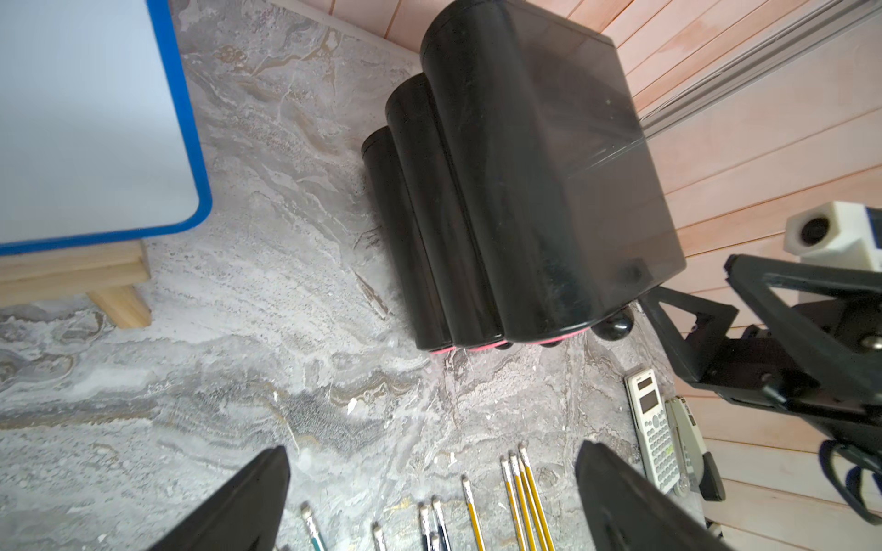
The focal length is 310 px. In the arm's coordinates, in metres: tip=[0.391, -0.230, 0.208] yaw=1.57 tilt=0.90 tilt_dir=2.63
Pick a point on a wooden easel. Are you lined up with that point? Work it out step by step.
Wooden easel: at (99, 270)
Spot straight below the gripper: (310, 407)
Offset right in the image ≈ -0.115 m
Offset up in the image ≈ 0.067 m
Image right, in the arm's axes = (cos(yaw), sin(yaw)) = (cos(1.57), sin(1.57)) = (0.001, 1.000)
Image up, in the arm's axes = (-sin(yaw), cos(yaw)) = (-1.000, 0.001)
Move = offset right × image right + offset up × image up = -0.115 × (0.001, 1.000) + 0.067 × (-1.000, 0.001) = (-0.067, -0.115) m
Target = tip + move = (0.391, -0.230) + (-0.067, -0.115) = (0.324, -0.345) m
Distance to move = √((-0.067)² + (-0.115)²) = 0.133 m
Lined up (within 0.02 m)? 0.133 ≥ 0.02, so no
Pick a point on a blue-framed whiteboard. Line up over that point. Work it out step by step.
Blue-framed whiteboard: at (102, 165)
Spot straight below the gripper: (310, 407)
Offset right in the image ≈ -0.111 m
Offset up in the image ≈ 0.098 m
Image right, in the arm's axes = (cos(yaw), sin(yaw)) = (cos(1.57), sin(1.57)) = (0.001, 1.000)
Image up, in the arm's axes = (-sin(yaw), cos(yaw)) = (-1.000, 0.001)
Move = offset right × image right + offset up × image up = -0.111 × (0.001, 1.000) + 0.098 × (-1.000, 0.001) = (-0.098, -0.111) m
Target = tip + move = (0.391, -0.230) + (-0.098, -0.111) = (0.293, -0.341) m
Distance to move = √((-0.098)² + (-0.111)²) = 0.148 m
Lined up already (within 0.02 m)? 0.148 ≥ 0.02, so no
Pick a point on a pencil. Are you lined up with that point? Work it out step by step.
Pencil: at (466, 485)
Spot straight below the gripper: (310, 407)
Offset right in the image ≈ 0.156 m
Offset up in the image ≈ -0.075 m
Image right, in the arm's axes = (cos(yaw), sin(yaw)) = (cos(1.57), sin(1.57)) = (0.001, 1.000)
Image up, in the arm's axes = (-sin(yaw), cos(yaw)) = (-1.000, 0.001)
Move = offset right × image right + offset up × image up = 0.156 × (0.001, 1.000) + (-0.075) × (-1.000, 0.001) = (0.075, 0.156) m
Target = tip + move = (0.391, -0.230) + (0.075, 0.156) = (0.466, -0.074) m
Distance to move = √(0.075² + 0.156²) = 0.173 m
Lined up (within 0.02 m)? 0.173 ≥ 0.02, so no
